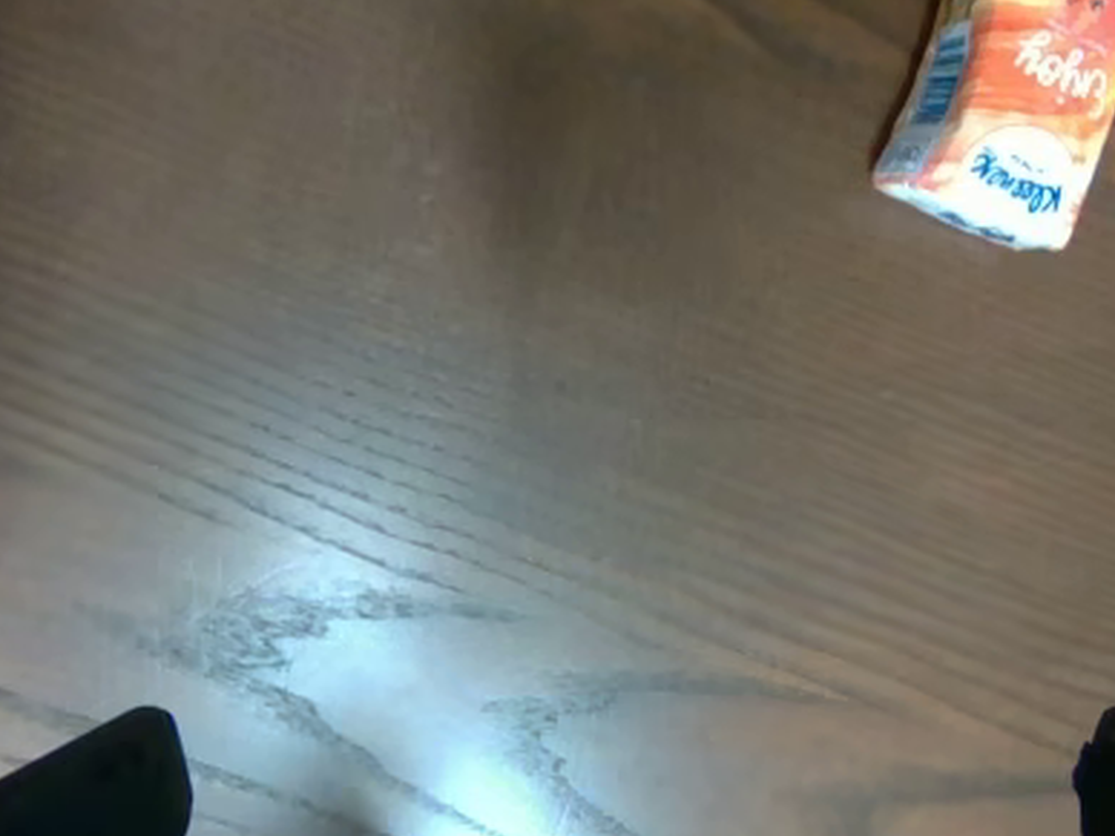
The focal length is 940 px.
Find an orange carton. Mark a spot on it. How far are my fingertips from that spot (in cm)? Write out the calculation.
Where the fingertips would meet: pixel (613, 763), depth: about 9.5 cm
Orange carton: pixel (992, 156), depth: about 25.1 cm
Forward = object depth - fingertip depth = 25.1 - 9.5 = 15.6 cm
Right of the fingertips: about 10.1 cm
Down from the fingertips: about -10.9 cm
Straight-line distance = sqrt(forward^2 + right^2 + down^2) = sqrt(15.6^2 + 10.1^2 + (-10.9)^2) = 21.5 cm
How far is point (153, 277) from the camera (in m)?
0.254
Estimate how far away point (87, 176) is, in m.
0.248
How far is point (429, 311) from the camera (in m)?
0.267
